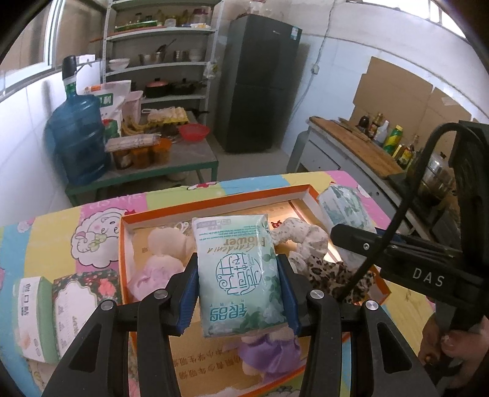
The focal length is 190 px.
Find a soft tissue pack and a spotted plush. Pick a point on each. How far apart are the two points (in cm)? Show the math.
Soft tissue pack: at (241, 275), depth ≈ 9.8 cm
Spotted plush: at (306, 241), depth ≈ 21.8 cm
Gap across the image ≈ 7.8 cm
Depth gap = 21.8 - 9.8 = 12.0 cm
Straight-line distance = √(gap across the image² + depth gap²) = √(7.8² + 12.0²) = 14.3 cm
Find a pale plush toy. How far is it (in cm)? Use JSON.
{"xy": [167, 244], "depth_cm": 18.1}
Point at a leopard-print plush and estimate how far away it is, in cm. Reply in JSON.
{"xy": [333, 275], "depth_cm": 18.0}
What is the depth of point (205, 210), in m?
0.255
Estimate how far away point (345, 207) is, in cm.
14.3
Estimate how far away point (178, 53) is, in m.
1.298
